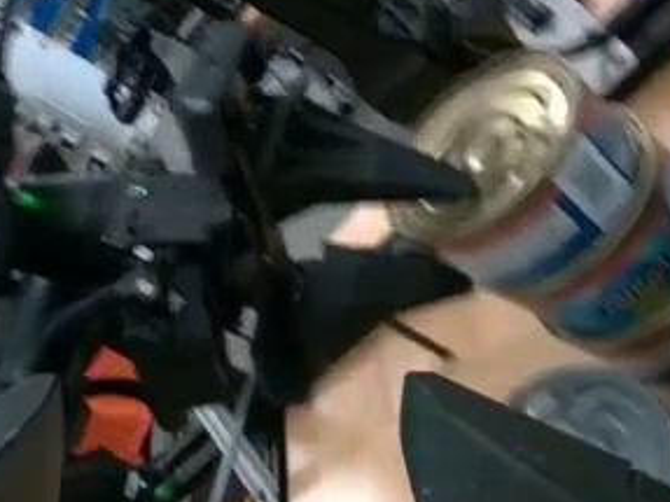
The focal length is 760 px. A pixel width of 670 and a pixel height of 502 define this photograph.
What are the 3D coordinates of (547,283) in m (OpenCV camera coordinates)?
(0.077, 0.013, 0.307)

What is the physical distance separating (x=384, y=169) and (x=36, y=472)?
23.2cm

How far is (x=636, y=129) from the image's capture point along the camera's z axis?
29.6 cm

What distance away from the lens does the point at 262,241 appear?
307 mm

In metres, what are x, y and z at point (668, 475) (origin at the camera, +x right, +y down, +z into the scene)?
(0.105, 0.073, 0.271)

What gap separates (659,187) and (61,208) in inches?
9.04

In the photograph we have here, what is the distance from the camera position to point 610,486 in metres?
0.076

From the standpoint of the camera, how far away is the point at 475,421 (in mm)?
90

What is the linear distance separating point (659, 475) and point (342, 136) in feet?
0.517

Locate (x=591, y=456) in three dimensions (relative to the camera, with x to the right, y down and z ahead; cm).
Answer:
(2.5, 2.1, 8.2)

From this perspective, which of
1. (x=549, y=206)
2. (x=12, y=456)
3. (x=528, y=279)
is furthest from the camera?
(x=528, y=279)

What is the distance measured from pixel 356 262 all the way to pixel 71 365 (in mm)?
137

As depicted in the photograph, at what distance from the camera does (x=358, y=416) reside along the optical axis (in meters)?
0.694

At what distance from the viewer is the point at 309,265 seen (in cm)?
35.4

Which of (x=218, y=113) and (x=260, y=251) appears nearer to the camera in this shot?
(x=218, y=113)

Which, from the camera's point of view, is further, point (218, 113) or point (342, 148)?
point (342, 148)

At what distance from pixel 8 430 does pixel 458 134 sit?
0.868 feet

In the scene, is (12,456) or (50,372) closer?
(12,456)

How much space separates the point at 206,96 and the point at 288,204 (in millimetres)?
56

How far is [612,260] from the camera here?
0.978ft

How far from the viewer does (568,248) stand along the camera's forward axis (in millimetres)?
294

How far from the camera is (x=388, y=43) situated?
21.92 inches

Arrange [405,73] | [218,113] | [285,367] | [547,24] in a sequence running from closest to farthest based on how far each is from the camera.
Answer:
[218,113]
[285,367]
[405,73]
[547,24]
